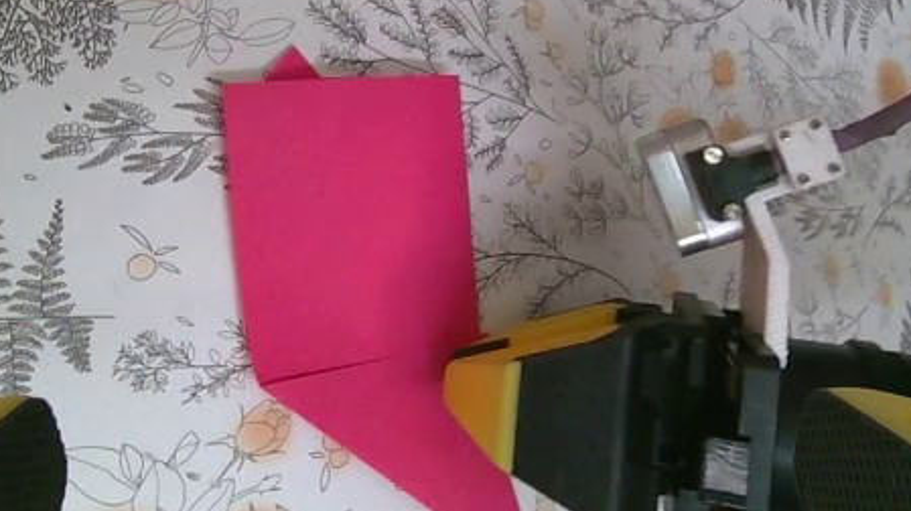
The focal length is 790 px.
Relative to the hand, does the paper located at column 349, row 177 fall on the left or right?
Left, as far as I can tell.
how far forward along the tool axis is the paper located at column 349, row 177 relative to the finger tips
Around 17.0 cm forward.
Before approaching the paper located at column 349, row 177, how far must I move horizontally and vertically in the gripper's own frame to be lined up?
Go 2.4 cm left and 5.9 cm down.
